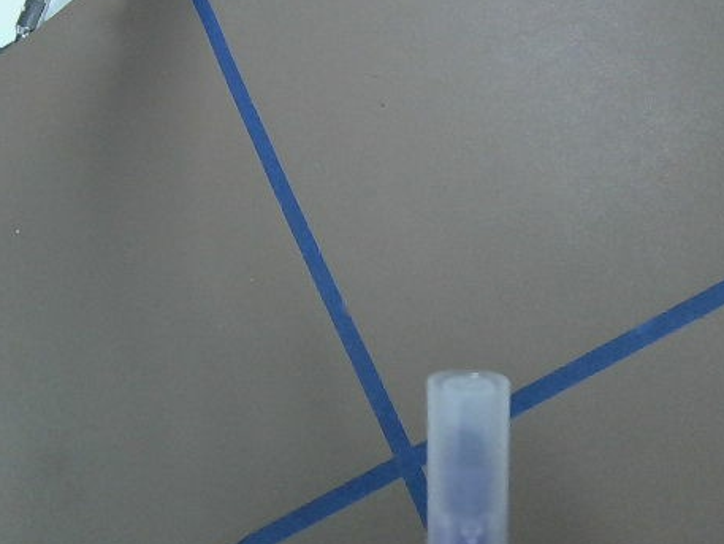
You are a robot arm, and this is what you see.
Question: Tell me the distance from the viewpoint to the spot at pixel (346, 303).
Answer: roughly 38.8 centimeters

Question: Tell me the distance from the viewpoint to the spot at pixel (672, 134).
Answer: roughly 35.6 centimeters

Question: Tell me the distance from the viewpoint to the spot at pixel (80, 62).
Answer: roughly 51.7 centimeters

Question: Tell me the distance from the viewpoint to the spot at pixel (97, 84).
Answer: roughly 50.5 centimeters

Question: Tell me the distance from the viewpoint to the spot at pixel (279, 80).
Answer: roughly 45.2 centimeters

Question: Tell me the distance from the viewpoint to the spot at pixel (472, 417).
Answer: roughly 14.3 centimeters

